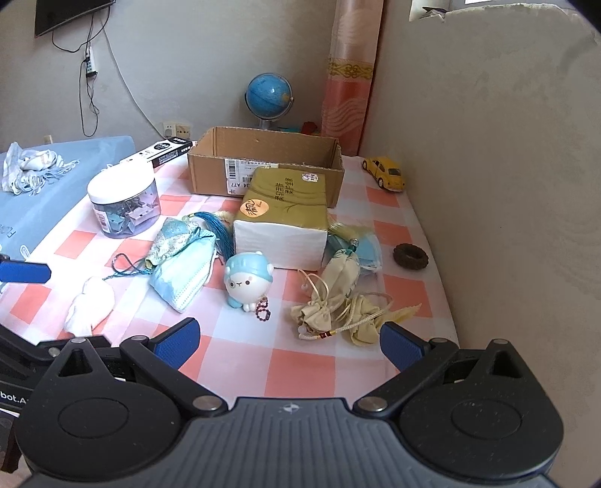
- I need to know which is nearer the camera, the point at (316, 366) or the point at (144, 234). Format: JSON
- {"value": "point at (316, 366)"}
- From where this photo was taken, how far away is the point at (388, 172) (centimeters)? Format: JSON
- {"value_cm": 47.2}
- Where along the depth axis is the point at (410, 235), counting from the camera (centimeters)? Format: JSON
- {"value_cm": 38.6}
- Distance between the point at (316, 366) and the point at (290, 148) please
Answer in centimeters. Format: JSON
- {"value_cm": 38.5}
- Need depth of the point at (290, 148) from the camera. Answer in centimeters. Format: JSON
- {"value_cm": 48.0}
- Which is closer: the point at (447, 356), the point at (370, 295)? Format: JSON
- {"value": "point at (447, 356)"}
